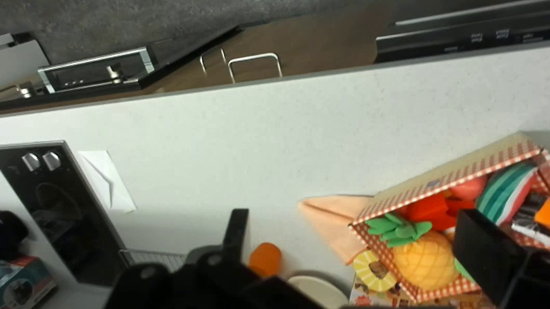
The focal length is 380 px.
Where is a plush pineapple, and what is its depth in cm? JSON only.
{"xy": [425, 258], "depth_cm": 55.2}
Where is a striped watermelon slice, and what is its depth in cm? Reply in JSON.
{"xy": [508, 192], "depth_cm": 49.0}
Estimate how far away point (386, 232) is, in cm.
55.1
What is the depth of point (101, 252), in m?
1.08
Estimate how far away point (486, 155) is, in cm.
49.4
